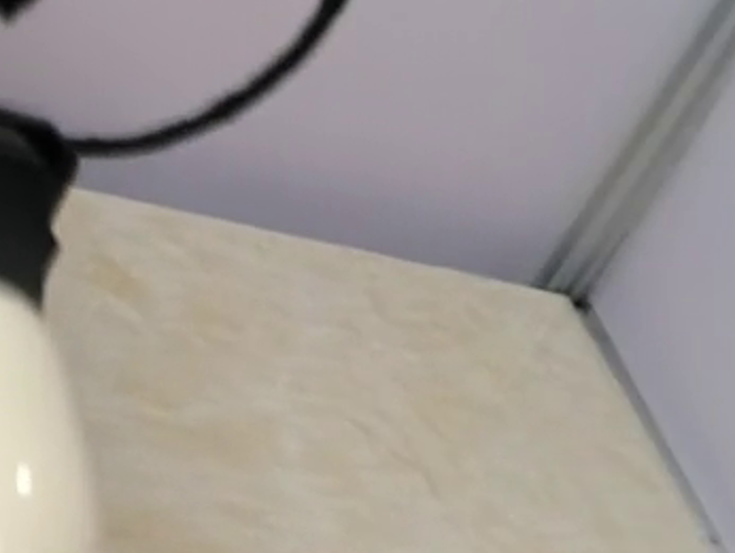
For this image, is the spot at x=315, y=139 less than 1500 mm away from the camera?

yes

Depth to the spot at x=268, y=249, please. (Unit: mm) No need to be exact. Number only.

763

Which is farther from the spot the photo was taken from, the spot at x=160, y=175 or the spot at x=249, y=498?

spot at x=160, y=175

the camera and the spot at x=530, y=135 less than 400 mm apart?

no

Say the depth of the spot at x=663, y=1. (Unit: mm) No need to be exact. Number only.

817

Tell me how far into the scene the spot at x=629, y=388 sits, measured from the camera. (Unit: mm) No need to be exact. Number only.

862

